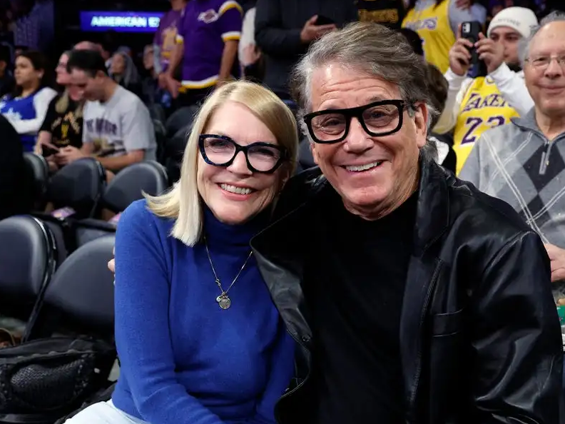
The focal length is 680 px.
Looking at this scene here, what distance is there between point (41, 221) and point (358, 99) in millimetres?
1656

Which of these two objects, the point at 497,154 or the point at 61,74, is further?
the point at 61,74

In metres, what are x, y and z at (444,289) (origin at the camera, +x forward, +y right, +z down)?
(1.22, 0.29, 0.14)

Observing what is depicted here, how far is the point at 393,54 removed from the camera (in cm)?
130

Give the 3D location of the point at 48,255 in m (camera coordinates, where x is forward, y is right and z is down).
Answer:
(2.46, -0.82, 0.15)

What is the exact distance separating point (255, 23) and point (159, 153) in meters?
1.75

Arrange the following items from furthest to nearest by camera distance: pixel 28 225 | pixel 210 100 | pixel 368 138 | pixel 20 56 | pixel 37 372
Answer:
1. pixel 20 56
2. pixel 28 225
3. pixel 37 372
4. pixel 210 100
5. pixel 368 138

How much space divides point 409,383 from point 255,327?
0.41m

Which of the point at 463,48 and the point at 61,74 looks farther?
the point at 61,74

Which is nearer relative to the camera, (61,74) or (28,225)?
(28,225)

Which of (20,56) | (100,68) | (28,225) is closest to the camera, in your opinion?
(28,225)

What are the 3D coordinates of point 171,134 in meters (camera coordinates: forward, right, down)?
(5.43, -0.87, -0.61)

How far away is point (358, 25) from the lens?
4.43ft

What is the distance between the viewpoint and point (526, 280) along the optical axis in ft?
3.80

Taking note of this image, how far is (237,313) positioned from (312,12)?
261 centimetres

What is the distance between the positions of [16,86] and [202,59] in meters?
1.91

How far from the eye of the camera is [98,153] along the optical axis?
4.73 metres

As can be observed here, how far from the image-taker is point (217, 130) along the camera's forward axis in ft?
5.10

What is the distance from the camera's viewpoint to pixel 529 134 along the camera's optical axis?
204 cm

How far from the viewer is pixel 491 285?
3.87ft

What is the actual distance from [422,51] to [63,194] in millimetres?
2223

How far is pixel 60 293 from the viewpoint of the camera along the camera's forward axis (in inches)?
89.5

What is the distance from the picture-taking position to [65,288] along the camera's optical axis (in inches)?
89.5
